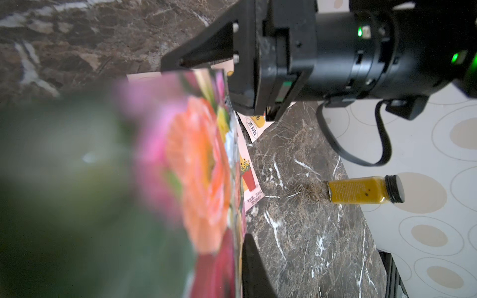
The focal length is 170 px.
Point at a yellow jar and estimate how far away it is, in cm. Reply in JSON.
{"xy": [362, 191], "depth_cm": 29.6}
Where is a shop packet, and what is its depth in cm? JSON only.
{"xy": [249, 178], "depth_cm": 22.1}
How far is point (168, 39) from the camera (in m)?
0.196
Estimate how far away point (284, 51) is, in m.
0.086
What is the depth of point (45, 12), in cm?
13.4
